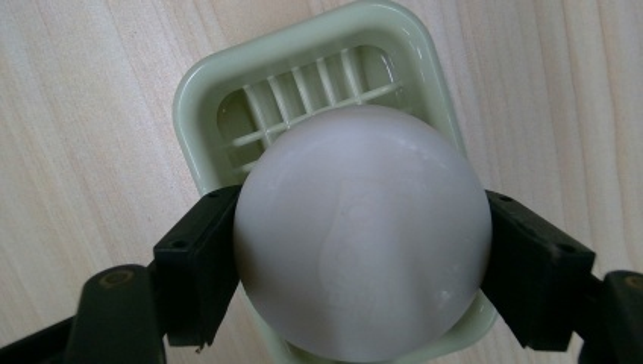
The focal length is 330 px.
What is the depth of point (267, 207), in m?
0.072
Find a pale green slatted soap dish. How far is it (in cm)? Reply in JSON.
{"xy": [354, 56], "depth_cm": 12.1}
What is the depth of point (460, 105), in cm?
13.4
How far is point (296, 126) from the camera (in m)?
0.074
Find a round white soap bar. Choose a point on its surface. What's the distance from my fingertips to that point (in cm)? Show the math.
Where the fingertips would meet: pixel (347, 201), depth ≈ 11.2 cm
Round white soap bar: pixel (363, 219), depth ≈ 7.1 cm
Forward = object depth − fingertip depth = 7.1 − 11.2 = -4.1 cm
Right of the fingertips ≈ 0.0 cm
Down from the fingertips ≈ 0.1 cm
Total distance = √(forward² + right² + down²) = √((-4.1)² + 0.0² + 0.1²) = 4.1 cm
